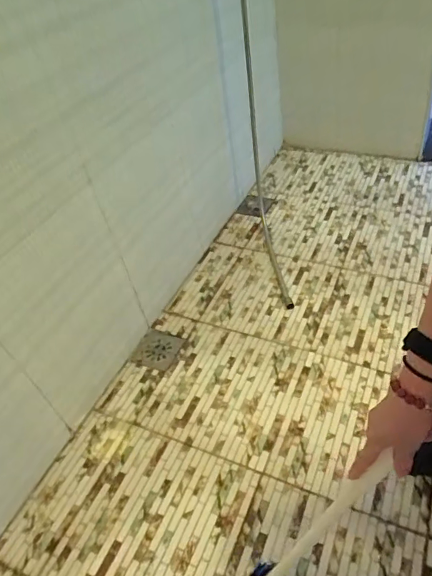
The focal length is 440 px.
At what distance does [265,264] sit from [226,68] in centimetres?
54.0

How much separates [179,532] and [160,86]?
904 millimetres

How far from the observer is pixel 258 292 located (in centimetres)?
119.6

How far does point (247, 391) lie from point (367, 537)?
0.360 m

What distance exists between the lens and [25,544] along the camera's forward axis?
0.873 metres

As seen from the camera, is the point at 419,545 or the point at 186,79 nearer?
the point at 419,545

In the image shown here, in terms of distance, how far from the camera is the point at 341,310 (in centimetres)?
112.0

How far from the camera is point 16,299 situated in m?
0.791

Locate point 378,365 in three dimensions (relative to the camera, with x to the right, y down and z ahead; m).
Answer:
(0.375, 0.177, 1.000)

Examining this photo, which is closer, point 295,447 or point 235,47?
point 295,447

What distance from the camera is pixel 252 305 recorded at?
1.167m

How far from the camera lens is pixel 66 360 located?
37.59 inches

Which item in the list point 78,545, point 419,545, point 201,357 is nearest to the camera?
point 419,545

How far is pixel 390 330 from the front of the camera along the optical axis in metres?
1.059

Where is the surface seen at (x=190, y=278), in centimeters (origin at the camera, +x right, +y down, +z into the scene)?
(-7.0, -3.2, 127.9)

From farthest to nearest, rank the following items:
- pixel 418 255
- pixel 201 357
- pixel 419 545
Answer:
pixel 418 255, pixel 201 357, pixel 419 545

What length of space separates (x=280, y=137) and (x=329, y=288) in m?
0.753

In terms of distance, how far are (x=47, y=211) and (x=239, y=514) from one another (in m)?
0.642

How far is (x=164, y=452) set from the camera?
3.099ft

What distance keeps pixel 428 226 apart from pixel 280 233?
44.8 cm

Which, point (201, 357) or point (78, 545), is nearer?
point (78, 545)

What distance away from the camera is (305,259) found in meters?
1.262

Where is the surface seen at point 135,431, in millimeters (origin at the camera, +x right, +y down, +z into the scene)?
(-168, 303, 985)
